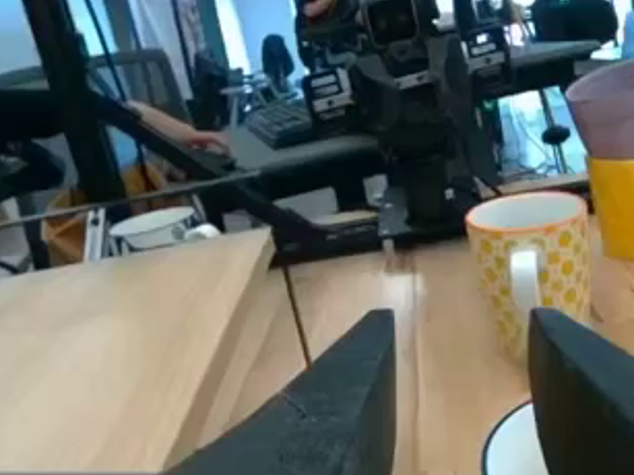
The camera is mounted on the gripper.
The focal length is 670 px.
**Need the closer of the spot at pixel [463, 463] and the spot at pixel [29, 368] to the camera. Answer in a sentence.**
When the spot at pixel [463, 463] and the spot at pixel [29, 368] are compared by distance to the camera, the closer is the spot at pixel [29, 368].

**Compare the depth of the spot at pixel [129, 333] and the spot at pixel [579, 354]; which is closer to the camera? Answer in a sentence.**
For the spot at pixel [129, 333] versus the spot at pixel [579, 354], closer to the camera is the spot at pixel [579, 354].

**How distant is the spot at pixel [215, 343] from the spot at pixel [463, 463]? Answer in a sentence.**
Going straight from the spot at pixel [463, 463] to the spot at pixel [215, 343] covers 7.6 inches.

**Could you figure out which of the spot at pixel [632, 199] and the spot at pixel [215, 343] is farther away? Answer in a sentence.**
Comparing how far the spot at pixel [632, 199] and the spot at pixel [215, 343] are from the camera, the farther is the spot at pixel [632, 199].

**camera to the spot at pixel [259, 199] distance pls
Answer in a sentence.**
The picture puts the spot at pixel [259, 199] at a depth of 31.1 inches.

